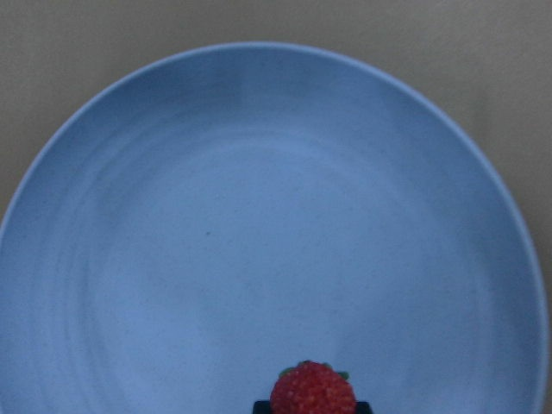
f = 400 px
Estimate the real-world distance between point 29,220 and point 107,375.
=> About 8.0 cm.
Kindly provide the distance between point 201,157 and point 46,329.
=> Around 10.8 cm, point to point.
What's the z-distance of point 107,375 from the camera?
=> I'd say 18.5 cm.
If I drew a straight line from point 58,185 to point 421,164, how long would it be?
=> Looks like 16.2 cm.
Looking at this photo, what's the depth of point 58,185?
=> It's 18.3 cm away.
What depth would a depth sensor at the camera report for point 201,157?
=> I'd estimate 18.9 cm.
